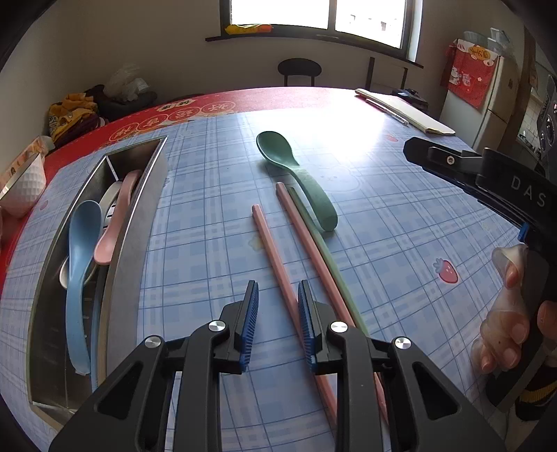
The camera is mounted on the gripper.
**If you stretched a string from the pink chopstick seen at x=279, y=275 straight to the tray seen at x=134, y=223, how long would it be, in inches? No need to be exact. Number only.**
4

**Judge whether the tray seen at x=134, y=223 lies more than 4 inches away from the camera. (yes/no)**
Yes.

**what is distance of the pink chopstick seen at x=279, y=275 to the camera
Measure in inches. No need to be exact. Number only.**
6

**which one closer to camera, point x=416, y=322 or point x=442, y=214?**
point x=416, y=322

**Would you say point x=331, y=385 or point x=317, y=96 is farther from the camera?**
point x=317, y=96

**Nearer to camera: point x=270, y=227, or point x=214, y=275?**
point x=214, y=275

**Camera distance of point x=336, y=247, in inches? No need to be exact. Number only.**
6

